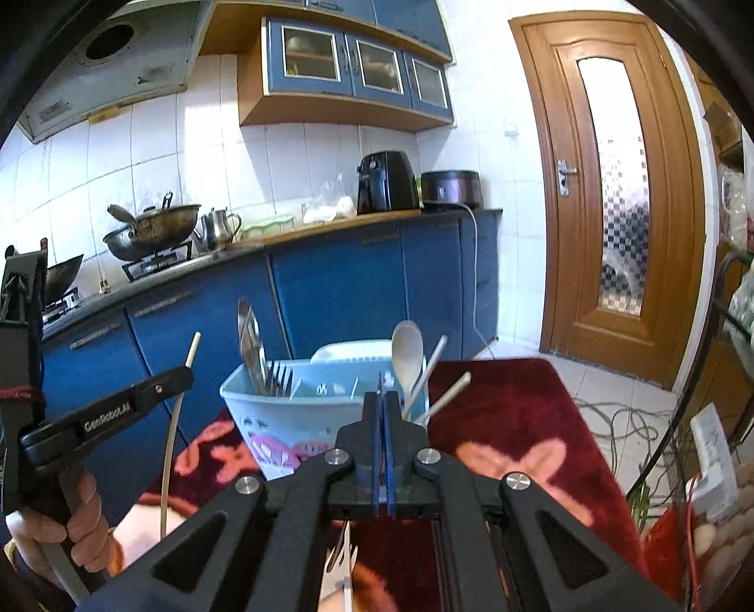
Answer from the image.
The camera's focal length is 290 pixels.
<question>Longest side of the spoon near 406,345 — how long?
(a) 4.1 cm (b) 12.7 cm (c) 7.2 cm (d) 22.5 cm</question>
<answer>(c)</answer>
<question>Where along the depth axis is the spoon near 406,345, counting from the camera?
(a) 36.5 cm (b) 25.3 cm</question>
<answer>(b)</answer>
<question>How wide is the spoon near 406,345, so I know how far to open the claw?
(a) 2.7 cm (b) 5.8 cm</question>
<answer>(a)</answer>
